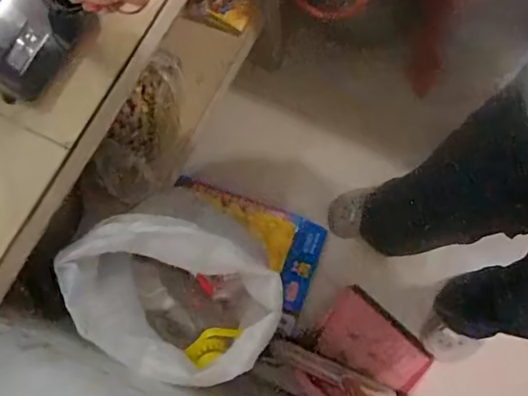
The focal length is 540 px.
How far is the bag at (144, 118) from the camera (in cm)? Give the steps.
Edges: (179, 63), (107, 192)
Real span ≈ 26.6 cm
Apparent span = √((179 − 107)² + (192 − 63)²) = 148 px
Distance = focal length × real span ÷ apparent span = 540 × 26.6 ÷ 148 = 97.1 cm
